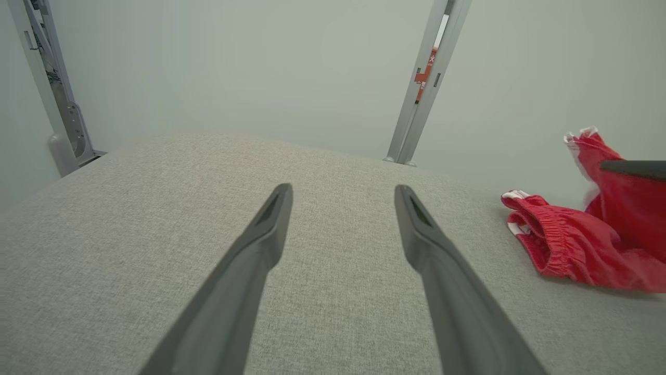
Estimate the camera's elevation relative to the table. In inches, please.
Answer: 7.7
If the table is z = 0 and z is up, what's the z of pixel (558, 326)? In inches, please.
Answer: 0.0
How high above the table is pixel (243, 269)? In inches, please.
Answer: 5.3
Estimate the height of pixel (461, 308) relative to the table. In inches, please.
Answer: 5.7
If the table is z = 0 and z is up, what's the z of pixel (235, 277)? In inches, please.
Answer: 5.3
